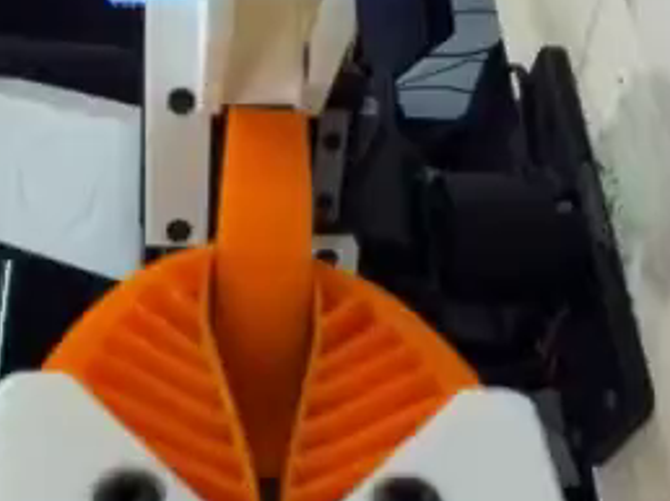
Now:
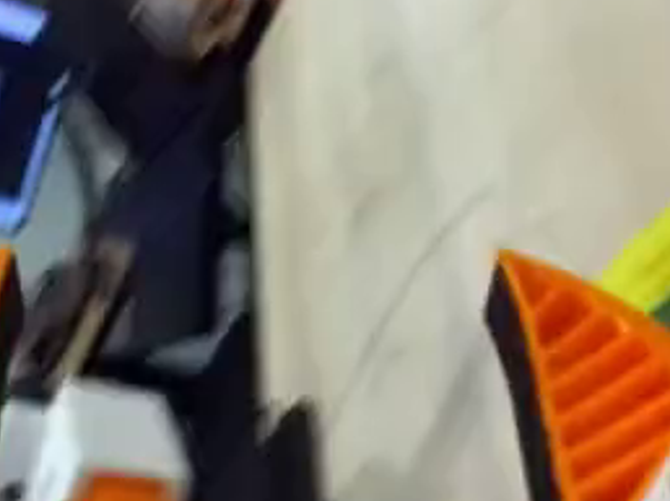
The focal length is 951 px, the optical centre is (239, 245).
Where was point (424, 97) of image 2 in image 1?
out of view
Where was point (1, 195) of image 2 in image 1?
out of view
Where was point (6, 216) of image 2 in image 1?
hidden
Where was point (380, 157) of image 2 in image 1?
out of view
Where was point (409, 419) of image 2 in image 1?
out of view
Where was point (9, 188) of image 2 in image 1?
out of view
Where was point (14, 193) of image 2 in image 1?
out of view
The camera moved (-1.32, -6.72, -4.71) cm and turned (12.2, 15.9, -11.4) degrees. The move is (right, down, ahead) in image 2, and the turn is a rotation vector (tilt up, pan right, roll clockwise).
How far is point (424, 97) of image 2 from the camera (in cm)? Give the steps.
Match in image 1: out of view, so can't triangulate
Depth by eye ≈ 52.6 cm
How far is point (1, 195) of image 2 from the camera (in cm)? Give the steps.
Match in image 1: out of view, so can't triangulate
Depth by eye ≈ 215.3 cm
